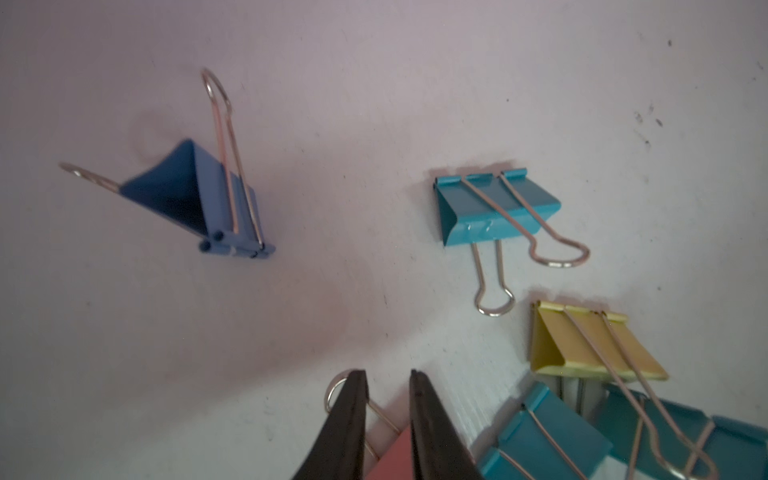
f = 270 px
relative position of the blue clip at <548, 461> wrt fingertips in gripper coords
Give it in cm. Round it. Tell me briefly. 7 centimeters right, 5 centimeters down and 0 centimeters forward to reach the blue clip at <548, 461>.
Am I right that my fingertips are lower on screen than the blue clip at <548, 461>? No.
